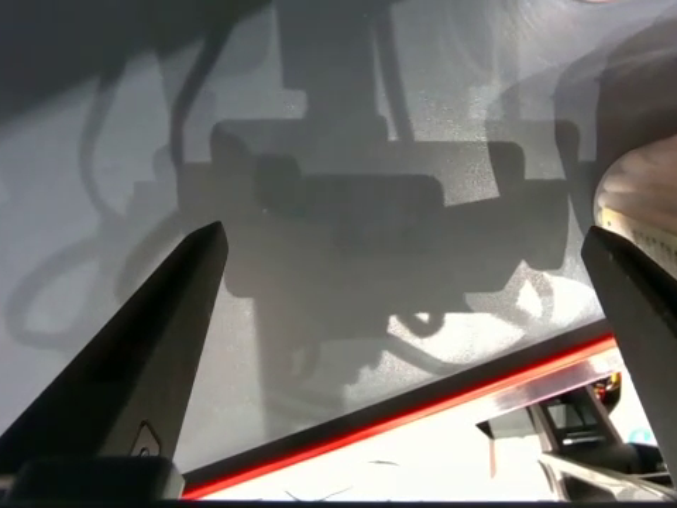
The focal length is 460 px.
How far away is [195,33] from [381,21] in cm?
5.4

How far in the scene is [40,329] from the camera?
0.544ft

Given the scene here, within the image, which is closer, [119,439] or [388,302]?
[119,439]

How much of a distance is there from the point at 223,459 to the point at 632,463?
712 millimetres

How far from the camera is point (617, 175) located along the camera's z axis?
0.445ft

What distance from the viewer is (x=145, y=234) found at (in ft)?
0.507

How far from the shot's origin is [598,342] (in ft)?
0.507

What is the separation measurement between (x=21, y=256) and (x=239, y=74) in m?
0.094

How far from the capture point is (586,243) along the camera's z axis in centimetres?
12.8

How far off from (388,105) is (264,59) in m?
0.038

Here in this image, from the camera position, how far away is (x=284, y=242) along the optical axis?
0.497 ft

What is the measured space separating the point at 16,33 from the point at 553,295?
0.596ft

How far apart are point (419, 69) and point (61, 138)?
4.37 inches

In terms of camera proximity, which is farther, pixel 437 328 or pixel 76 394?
pixel 437 328

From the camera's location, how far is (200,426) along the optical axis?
6.67 inches

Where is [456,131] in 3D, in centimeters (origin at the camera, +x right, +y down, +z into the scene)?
(3.5, -3.7, 13.9)

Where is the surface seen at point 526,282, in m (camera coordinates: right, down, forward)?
(0.061, 0.010, 0.149)

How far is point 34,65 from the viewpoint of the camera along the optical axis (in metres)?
0.144

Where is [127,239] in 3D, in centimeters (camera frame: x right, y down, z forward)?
(-6.8, -0.5, 15.6)

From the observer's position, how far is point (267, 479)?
0.172 metres

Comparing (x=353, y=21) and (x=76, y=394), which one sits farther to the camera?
(x=353, y=21)
